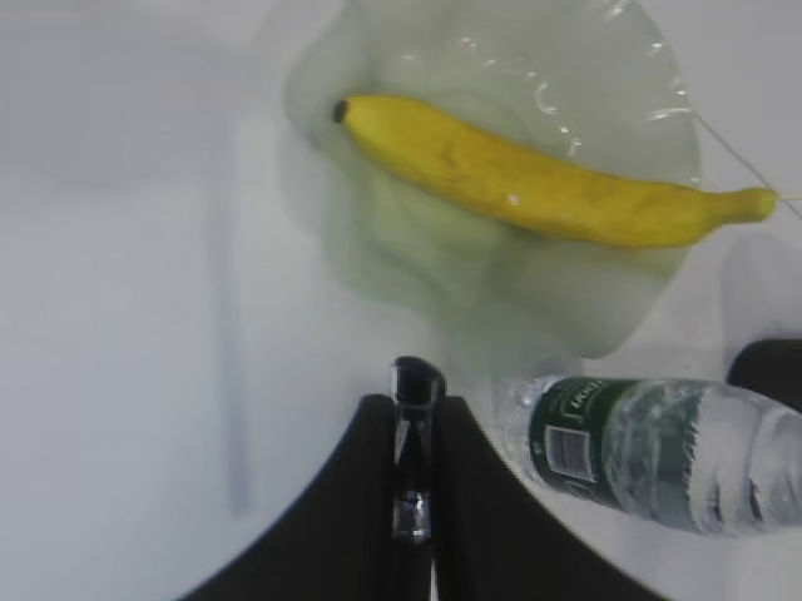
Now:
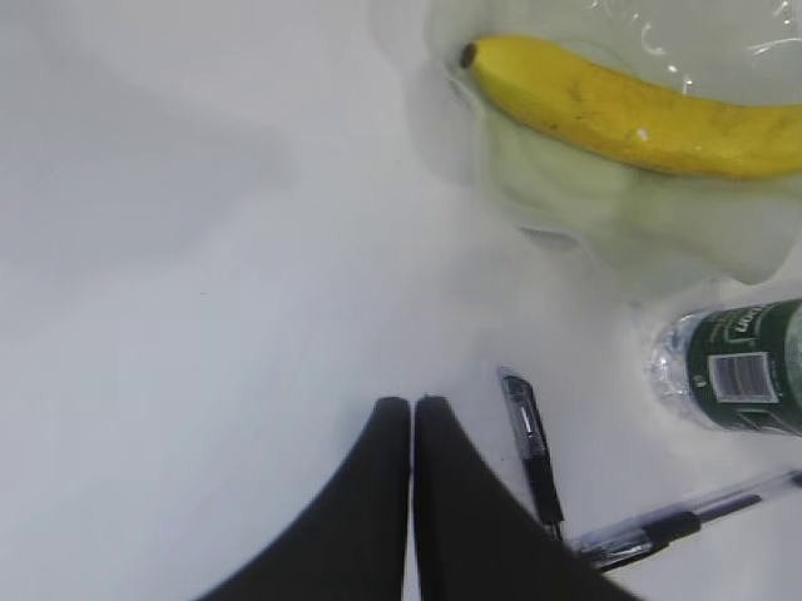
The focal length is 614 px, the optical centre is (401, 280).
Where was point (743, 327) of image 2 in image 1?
[578, 403]
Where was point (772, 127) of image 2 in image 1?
[636, 204]
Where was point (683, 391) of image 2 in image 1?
[527, 452]
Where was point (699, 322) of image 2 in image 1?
[550, 386]
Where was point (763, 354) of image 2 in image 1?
[587, 435]
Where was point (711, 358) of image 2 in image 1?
[547, 428]
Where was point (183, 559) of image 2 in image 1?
out of view
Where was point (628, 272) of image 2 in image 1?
[496, 328]
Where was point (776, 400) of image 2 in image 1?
[593, 480]
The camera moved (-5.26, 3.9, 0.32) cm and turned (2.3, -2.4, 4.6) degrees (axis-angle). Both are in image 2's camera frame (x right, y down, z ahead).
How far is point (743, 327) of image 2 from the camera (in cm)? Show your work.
Same point in image 1: (578, 403)
Lens distortion: small
With the camera's turn undone = (578, 403) rotated by (-2.3, 2.4, -4.6) degrees = (618, 415)
Parallax in x = 618 − 743 = -125 px
Pixels from centre = 618 − 401 = 217 px
Depth = (focal length × move right − pixels from centre × move ahead) / parallax = (614 × (-5.26) − 217 × 0.32) / (-125) = (-3229.64 − 69.44) / (-125) = -3299.08 / (-125) = 26.4 cm
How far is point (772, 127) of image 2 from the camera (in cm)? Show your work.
Same point in image 1: (636, 204)
Lens distortion: small
With the camera's turn undone = (636, 204) rotated by (-2.3, 2.4, -4.6) degrees = (659, 208)
Parallax in x = 659 − 772 = -113 px
Pixels from centre = 659 − 401 = 258 px
Depth = (focal length × move right − pixels from centre × move ahead) / parallax = (614 × (-5.26) − 258 × 0.32) / (-113) = (-3229.64 − 82.56) / (-113) = -3312.2 / (-113) = 29.3 cm
